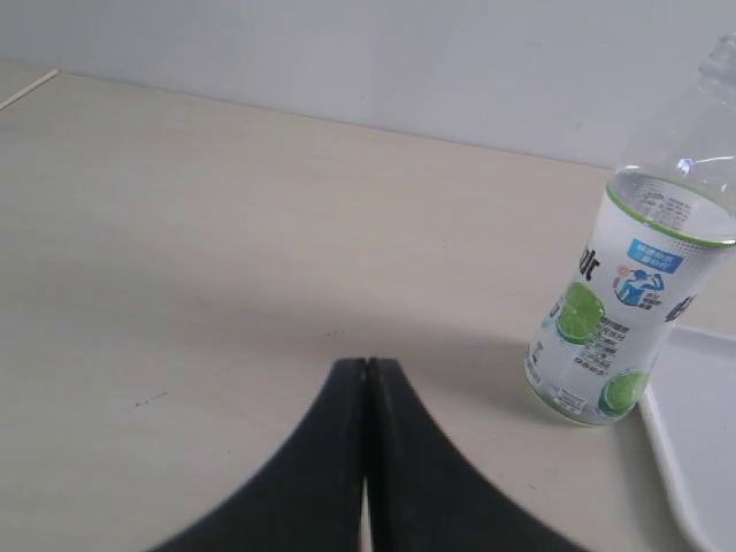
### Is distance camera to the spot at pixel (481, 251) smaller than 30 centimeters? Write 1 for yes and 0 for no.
0

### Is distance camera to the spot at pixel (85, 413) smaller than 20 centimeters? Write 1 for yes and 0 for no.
0

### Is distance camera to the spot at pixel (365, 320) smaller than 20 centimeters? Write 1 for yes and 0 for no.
0

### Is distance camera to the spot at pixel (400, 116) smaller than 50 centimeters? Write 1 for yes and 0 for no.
0

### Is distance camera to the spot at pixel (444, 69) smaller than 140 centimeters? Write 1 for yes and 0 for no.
1

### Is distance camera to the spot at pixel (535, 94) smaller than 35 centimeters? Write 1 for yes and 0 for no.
0

